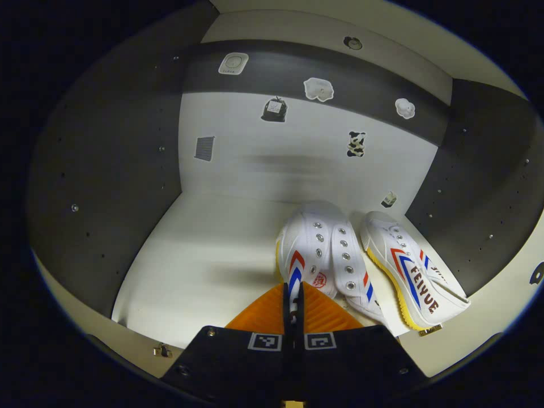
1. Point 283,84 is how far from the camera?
It's about 7.9 in away.
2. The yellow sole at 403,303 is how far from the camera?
It's about 5.2 in away.
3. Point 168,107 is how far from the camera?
It's about 7.2 in away.
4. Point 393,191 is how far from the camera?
It's about 11.8 in away.
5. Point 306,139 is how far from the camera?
It's about 9.8 in away.
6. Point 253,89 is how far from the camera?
It's about 8.1 in away.
